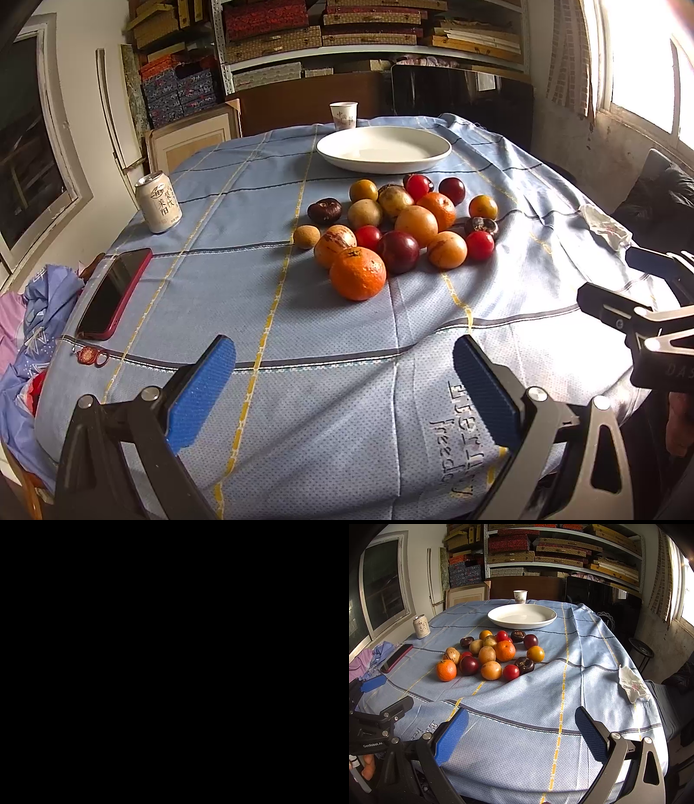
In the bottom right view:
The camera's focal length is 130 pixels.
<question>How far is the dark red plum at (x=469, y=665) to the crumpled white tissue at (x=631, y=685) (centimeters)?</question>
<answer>34.5 centimeters.</answer>
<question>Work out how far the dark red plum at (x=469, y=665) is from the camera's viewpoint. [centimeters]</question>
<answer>24.6 centimeters.</answer>
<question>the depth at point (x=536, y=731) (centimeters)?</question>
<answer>17.0 centimeters.</answer>
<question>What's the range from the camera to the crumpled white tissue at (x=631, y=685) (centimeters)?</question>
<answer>21.5 centimeters.</answer>
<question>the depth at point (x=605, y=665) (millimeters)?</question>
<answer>285 millimeters.</answer>
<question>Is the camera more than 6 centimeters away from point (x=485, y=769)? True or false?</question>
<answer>True.</answer>
